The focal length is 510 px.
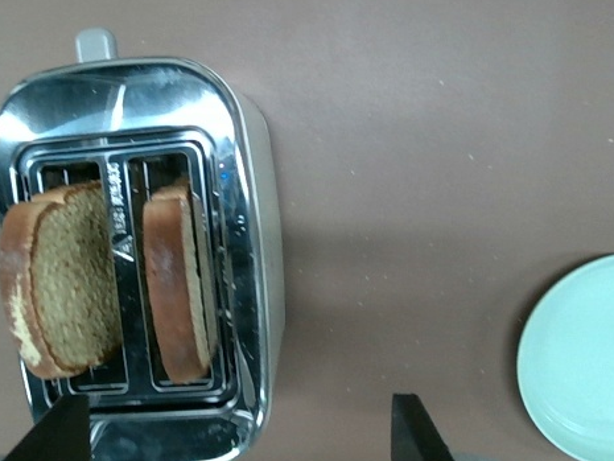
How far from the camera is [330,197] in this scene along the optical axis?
1.538 ft

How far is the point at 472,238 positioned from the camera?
1.555 feet

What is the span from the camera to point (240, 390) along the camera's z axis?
1.006 ft

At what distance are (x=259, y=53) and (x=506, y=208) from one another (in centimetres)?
26.1

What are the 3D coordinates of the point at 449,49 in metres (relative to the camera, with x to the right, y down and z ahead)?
(0.124, -0.158, 0.449)

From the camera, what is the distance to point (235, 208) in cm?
28.7

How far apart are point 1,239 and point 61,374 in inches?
3.13

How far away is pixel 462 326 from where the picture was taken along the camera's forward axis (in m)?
0.486

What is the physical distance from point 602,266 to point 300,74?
317 mm

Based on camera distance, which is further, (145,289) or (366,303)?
(366,303)

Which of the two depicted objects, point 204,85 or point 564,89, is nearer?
point 204,85

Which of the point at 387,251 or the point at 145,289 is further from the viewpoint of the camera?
the point at 387,251

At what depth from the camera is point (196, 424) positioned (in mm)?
307

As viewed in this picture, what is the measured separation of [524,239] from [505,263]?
0.028 m

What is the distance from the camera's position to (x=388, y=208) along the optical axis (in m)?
0.470

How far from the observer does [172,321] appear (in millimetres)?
252

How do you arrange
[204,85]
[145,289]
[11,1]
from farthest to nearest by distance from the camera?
[11,1]
[145,289]
[204,85]

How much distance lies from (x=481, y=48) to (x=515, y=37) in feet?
0.099

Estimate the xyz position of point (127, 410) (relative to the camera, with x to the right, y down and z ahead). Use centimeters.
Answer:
(-10.8, 10.8, 30.5)

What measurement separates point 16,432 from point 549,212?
0.558 metres

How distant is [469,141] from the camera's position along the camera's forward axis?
46.1cm

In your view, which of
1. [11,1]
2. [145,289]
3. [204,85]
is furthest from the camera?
[11,1]

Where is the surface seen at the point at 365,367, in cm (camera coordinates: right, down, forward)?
(5.4, 12.9, 49.3)
